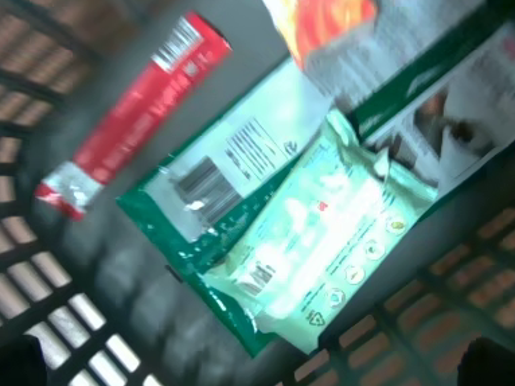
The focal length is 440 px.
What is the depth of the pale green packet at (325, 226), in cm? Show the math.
Real size ≈ 12.7 cm
Edges: (253, 317), (383, 155)
Apparent size = √((383 − 253)² + (317 − 155)²) = 208 px
Depth = focal length × real size / apparent size = 440 × 12.7 / 208 = 26.9 cm
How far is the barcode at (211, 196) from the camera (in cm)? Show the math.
Real size ≈ 3.6 cm
Edges: (190, 172), (226, 213)
Apparent size = √((226 − 190)² + (213 − 172)²) = 55 px
Depth = focal length × real size / apparent size = 440 × 3.6 / 55 = 28.8 cm
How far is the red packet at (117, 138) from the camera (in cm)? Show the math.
Real size ≈ 15.4 cm
Edges: (58, 208), (212, 28)
Apparent size = √((212 − 58)² + (208 − 28)²) = 237 px
Depth = focal length × real size / apparent size = 440 × 15.4 / 237 = 28.6 cm
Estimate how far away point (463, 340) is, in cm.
20.7
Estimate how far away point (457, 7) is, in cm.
26.2
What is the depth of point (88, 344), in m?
0.260
